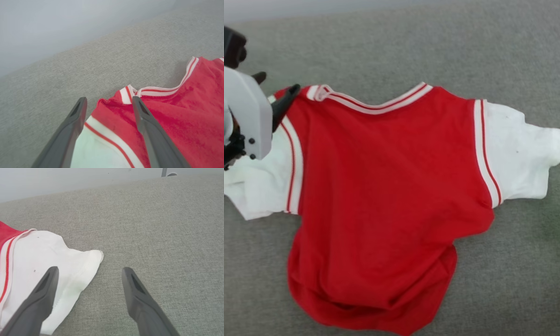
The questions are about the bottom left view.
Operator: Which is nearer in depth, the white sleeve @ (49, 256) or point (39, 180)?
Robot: the white sleeve @ (49, 256)
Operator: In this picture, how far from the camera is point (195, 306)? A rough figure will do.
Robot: 17 centimetres
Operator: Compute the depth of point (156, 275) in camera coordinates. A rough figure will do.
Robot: 19 centimetres
